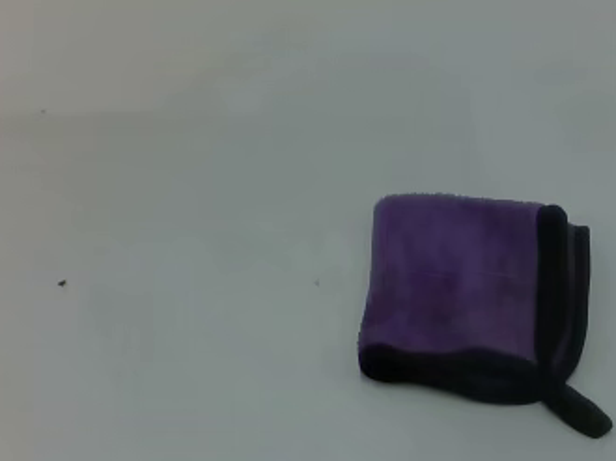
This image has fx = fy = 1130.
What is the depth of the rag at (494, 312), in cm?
57.0
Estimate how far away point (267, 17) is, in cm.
70.5
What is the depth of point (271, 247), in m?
0.61
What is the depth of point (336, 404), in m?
0.55
